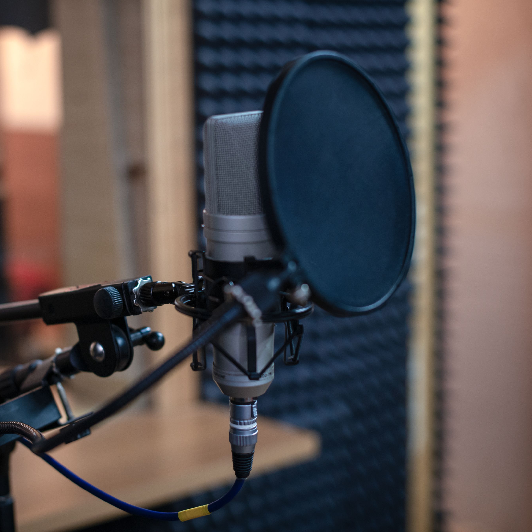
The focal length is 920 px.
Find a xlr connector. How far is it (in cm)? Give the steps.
Pixel: (242, 434)
Endpoints: (242, 399), (242, 478)
Span in the image = 478 − 399 = 79 px
Actual span ≈ 5.3 cm
Depth = focal length × actual span ÷ span in the image = 920 × 5.3 ÷ 79 = 61.7 cm
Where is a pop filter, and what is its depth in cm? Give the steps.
Pixel: (337, 182)
Endpoints: (309, 53), (364, 311)
Span in the image = √((364 − 309)² + (311 − 53)²) = 264 px
Actual span ≈ 16.6 cm
Depth = focal length × actual span ÷ span in the image = 920 × 16.6 ÷ 264 = 57.8 cm
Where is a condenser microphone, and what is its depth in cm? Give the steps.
Pixel: (236, 239)
Endpoints: (230, 115), (245, 398)
Span in the image = √((245 − 230)² + (398 − 115)²) = 283 px
Actual span ≈ 18.7 cm
Depth = focal length × actual span ÷ span in the image = 920 × 18.7 ÷ 283 = 60.8 cm
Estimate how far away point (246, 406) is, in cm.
62.4
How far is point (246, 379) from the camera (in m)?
0.61
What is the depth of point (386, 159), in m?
0.62
